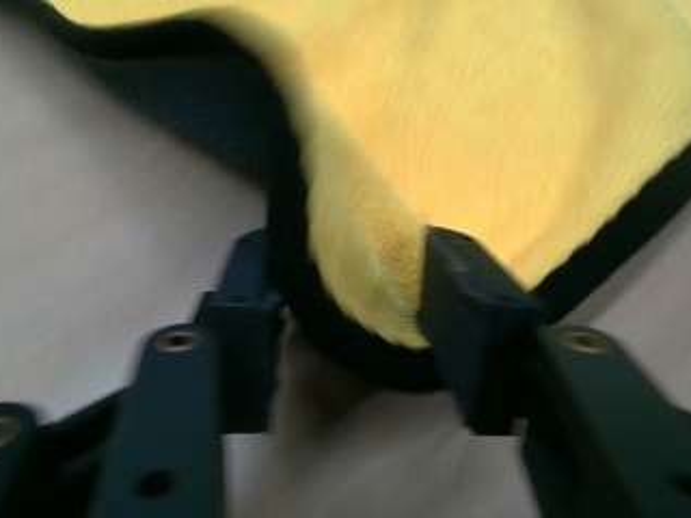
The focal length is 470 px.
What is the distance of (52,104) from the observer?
0.149m

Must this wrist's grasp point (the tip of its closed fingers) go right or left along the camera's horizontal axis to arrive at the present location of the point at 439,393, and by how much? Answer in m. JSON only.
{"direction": "right", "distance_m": 0.020}

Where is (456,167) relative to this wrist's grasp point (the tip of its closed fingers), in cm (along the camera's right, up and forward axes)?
(3.2, 3.4, 2.5)

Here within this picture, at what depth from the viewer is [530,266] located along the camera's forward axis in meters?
0.116

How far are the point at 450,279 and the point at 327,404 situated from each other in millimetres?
47

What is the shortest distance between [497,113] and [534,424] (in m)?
0.112

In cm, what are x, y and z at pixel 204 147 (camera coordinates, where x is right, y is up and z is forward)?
(-4.3, 3.3, 13.8)

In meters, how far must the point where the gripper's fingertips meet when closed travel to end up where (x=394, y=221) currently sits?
0.021

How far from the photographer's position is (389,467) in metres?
0.106

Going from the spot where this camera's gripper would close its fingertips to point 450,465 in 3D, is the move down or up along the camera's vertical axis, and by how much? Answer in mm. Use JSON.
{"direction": "down", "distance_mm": 39}

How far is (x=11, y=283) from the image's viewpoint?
11.8cm

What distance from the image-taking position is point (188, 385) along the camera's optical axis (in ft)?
0.197

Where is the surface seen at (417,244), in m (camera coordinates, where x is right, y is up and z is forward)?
(0.017, 0.003, 0.112)

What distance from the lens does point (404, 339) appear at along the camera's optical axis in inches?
3.87

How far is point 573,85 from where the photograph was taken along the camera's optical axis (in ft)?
0.550

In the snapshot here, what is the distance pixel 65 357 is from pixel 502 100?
151 mm

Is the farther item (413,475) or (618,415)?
(413,475)

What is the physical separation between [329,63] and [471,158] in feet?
0.199

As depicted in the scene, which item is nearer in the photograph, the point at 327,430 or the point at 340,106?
the point at 327,430

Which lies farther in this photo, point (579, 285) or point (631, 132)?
point (631, 132)

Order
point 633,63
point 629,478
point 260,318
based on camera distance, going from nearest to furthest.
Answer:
point 629,478
point 260,318
point 633,63

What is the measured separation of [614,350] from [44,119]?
0.168 metres

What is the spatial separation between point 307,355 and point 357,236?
0.030 m

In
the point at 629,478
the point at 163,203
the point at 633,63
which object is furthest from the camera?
the point at 633,63

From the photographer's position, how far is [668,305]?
130mm

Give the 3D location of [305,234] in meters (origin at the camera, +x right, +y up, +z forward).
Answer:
(-0.009, 0.005, 0.103)

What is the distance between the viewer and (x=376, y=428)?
110mm
